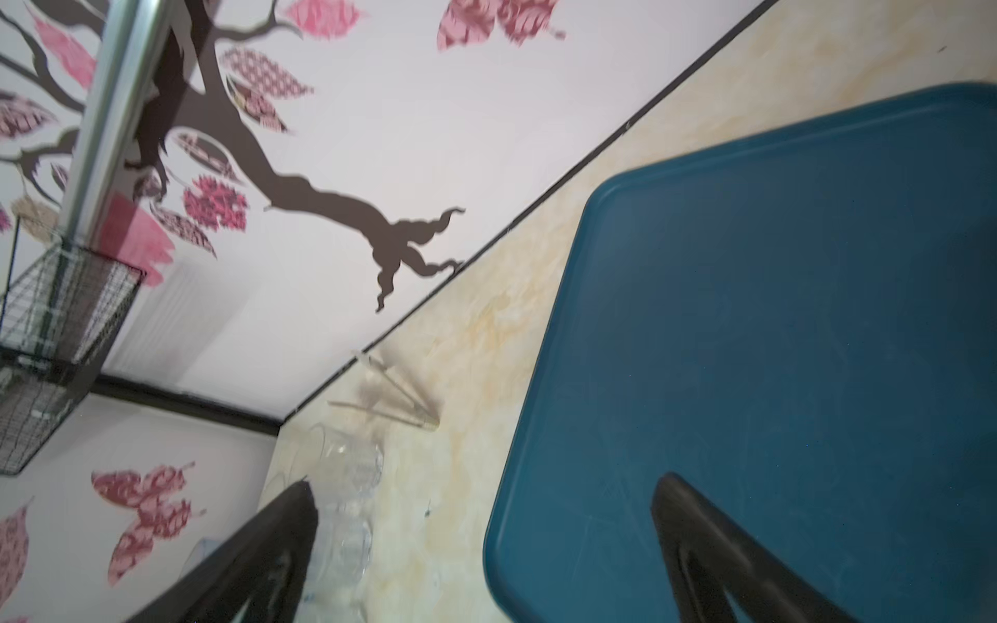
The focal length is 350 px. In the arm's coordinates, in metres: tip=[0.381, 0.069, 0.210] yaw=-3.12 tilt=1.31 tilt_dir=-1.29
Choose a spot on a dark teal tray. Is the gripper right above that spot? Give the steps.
Dark teal tray: at (770, 349)
Spot straight below the gripper: (716, 565)
Error right in the image ≈ 0.075 m
Error up in the image ≈ 0.097 m
Image right, in the arm's axes = (cos(yaw), sin(yaw)) = (cos(-3.12), sin(-3.12)) = (-1.000, -0.022)
Image up, in the arm's axes = (-sin(yaw), cos(yaw)) = (0.022, -1.000)
Move = error right × image right + error up × image up = 0.075 × (-1.000, -0.022) + 0.097 × (0.022, -1.000) = (-0.073, -0.099) m
Goal = tip + move = (0.381, 0.069) + (-0.073, -0.099) = (0.308, -0.030) m
Length of the move = √((-0.073)² + (-0.099)²) = 0.123 m
Lined up (within 0.02 m)? 0.123 ≥ 0.02, so no
